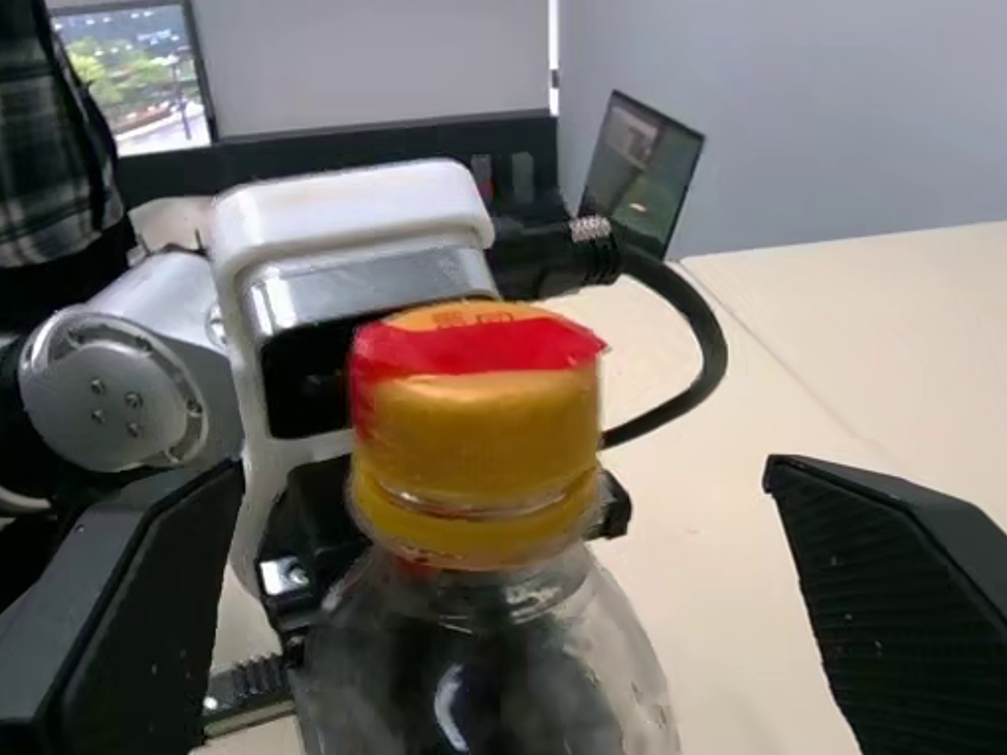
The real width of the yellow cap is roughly 1.0 inches.
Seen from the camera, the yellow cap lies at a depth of 2.8 inches.
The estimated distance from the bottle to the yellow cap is 1.7 inches.
